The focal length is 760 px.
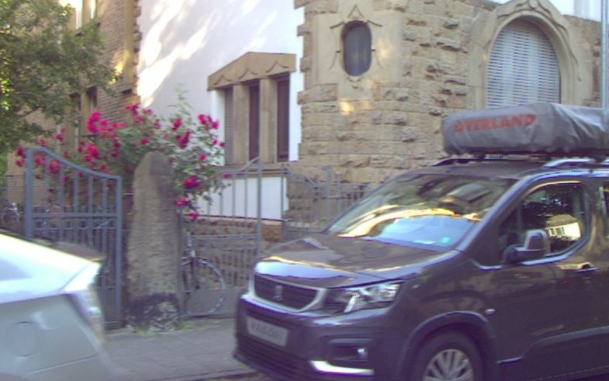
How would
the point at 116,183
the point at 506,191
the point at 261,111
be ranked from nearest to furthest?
the point at 506,191
the point at 116,183
the point at 261,111

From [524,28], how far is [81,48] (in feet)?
28.1

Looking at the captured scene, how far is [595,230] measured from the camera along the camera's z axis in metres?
6.10

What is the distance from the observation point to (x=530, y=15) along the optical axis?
1155 cm

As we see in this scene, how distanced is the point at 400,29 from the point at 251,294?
5.36 m

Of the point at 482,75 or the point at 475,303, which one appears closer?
the point at 475,303

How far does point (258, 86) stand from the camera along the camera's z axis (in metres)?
11.1

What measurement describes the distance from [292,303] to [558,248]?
204cm

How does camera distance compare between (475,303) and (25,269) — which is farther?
(475,303)

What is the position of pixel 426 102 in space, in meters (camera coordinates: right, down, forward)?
(1.60, -1.13, 10.19)

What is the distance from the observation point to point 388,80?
9.83 metres

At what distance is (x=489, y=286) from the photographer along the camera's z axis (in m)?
5.16

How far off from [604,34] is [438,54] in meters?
3.68

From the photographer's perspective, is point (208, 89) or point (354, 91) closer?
point (354, 91)

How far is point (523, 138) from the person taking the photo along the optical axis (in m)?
6.10

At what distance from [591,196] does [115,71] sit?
12159 millimetres

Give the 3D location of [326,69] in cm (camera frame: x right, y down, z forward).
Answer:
(26, -151, 991)

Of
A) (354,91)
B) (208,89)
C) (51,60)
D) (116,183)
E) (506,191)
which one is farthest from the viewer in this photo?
(51,60)

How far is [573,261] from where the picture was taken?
5811 mm

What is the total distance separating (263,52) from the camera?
11.0 metres

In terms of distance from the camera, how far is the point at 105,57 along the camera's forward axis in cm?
1601

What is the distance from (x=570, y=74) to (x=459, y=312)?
7.86 m

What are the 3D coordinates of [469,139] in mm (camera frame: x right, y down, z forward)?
(1394, -419, 6596)
